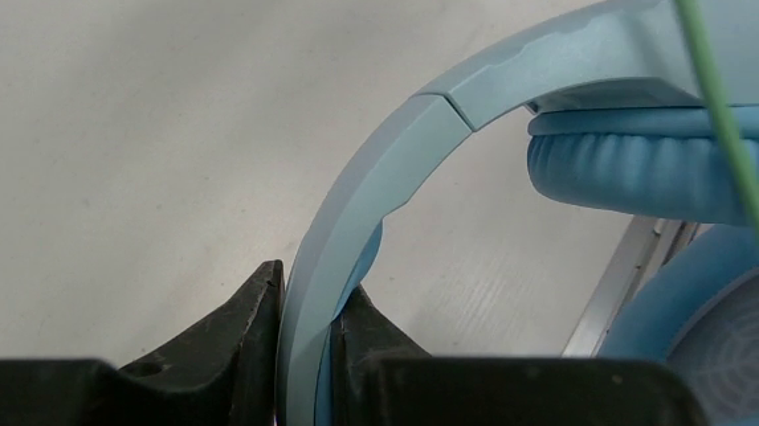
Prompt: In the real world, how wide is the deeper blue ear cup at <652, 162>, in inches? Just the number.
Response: 0.9

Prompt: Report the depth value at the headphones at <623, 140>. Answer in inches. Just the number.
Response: 4.4

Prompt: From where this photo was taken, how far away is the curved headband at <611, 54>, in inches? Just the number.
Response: 3.8

